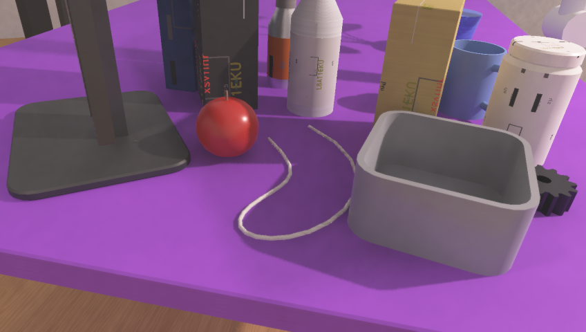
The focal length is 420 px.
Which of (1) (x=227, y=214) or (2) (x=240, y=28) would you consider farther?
(2) (x=240, y=28)

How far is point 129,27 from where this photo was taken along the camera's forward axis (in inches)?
36.38

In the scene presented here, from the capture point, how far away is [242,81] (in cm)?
55.6

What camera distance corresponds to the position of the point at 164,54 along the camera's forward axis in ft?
1.98

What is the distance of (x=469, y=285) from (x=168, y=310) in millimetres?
1011

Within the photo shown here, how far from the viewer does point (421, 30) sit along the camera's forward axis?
1.352 ft

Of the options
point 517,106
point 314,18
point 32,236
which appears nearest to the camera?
point 32,236

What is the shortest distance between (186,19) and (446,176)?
0.39m

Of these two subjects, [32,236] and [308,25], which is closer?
[32,236]

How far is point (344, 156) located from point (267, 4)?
883mm

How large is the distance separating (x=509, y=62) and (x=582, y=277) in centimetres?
22.2

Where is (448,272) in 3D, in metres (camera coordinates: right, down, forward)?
(0.123, 0.084, 0.334)

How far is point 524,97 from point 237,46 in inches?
13.04

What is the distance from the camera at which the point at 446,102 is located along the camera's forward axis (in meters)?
0.60

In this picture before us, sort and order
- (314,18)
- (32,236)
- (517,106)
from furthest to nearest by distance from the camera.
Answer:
(314,18)
(517,106)
(32,236)

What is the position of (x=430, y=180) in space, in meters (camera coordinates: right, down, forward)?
(0.144, 0.016, 0.443)

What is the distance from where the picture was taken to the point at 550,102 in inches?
16.85

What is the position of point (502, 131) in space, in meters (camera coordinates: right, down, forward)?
(0.203, -0.033, 0.410)

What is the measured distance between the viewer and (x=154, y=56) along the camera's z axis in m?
0.76

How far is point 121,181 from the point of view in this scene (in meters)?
0.41

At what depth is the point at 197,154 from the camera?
1.540 feet

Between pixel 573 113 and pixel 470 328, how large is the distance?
492mm
